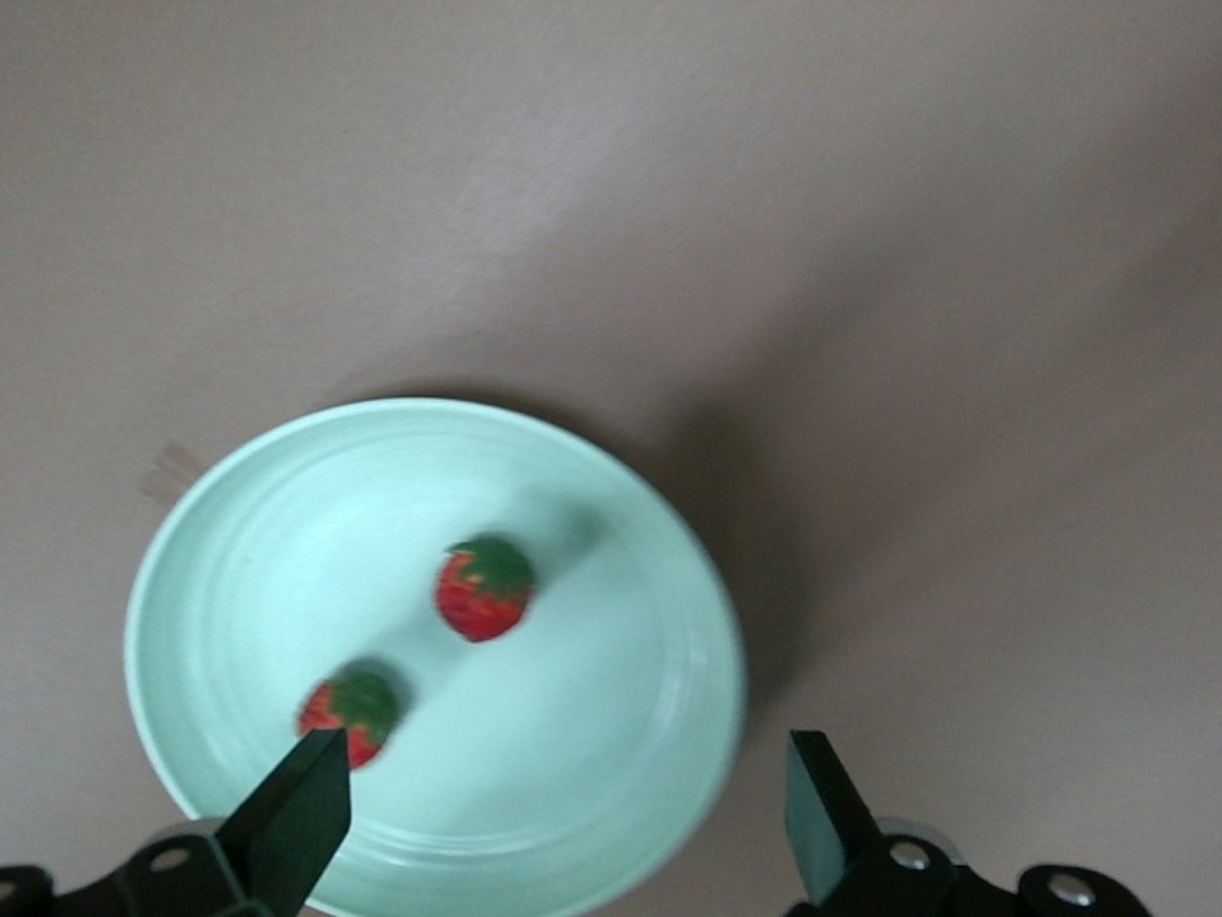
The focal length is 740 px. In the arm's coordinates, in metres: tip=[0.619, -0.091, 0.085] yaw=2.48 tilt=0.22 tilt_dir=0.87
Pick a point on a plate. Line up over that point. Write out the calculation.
Plate: at (631, 537)
Where the gripper would land: (587, 575)
Error right in the image ≈ 0.014 m
Error up in the image ≈ 0.016 m
Image right, in the arm's axes = (cos(yaw), sin(yaw)) = (cos(2.48), sin(2.48)) = (-0.789, 0.614)
Image up, in the arm's axes = (-sin(yaw), cos(yaw)) = (-0.614, -0.789)
Move = error right × image right + error up × image up = 0.014 × (-0.789, 0.614) + 0.016 × (-0.614, -0.789) = (-0.021, -0.004) m
New position = tip + move = (0.619, -0.091) + (-0.021, -0.004) = (0.598, -0.095) m
Distance to move = √((-0.021)² + (-0.004)²) = 0.021 m
Lined up already (within 0.02 m)? 0.021 ≥ 0.02, so no
